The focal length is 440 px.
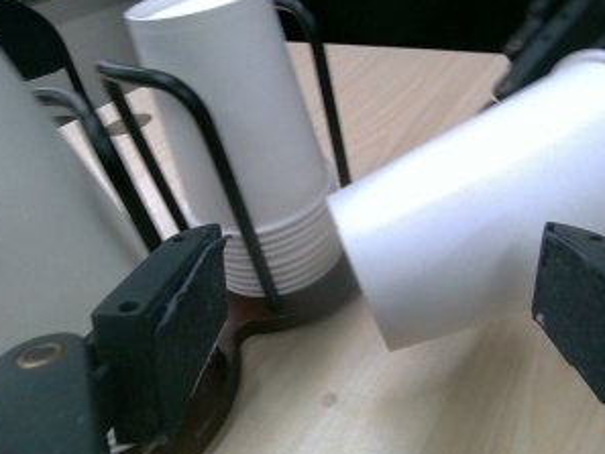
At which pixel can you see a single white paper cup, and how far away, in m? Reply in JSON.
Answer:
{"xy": [518, 204], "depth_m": 0.110}

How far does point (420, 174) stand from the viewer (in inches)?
4.75

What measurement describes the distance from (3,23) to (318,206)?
0.879m

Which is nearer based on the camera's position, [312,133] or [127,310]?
[127,310]

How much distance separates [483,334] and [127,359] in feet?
0.559

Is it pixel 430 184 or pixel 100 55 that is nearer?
pixel 430 184

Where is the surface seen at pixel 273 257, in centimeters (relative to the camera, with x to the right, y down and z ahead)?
(-1.3, 1.4, 20.7)

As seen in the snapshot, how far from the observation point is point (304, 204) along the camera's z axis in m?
0.204

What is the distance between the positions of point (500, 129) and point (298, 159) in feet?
0.313

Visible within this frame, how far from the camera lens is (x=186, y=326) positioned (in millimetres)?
80

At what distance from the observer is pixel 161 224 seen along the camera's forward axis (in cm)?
31.8

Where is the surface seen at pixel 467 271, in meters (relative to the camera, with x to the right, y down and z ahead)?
(0.044, 0.012, 0.115)

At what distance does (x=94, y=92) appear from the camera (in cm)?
159.0

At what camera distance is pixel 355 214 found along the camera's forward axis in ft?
0.401

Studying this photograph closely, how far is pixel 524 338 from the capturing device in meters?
0.190

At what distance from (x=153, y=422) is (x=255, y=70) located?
13.1 cm

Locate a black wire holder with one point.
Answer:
(212, 149)

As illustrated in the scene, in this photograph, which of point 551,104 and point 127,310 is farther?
point 551,104

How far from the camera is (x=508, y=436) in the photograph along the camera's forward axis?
16.1 cm
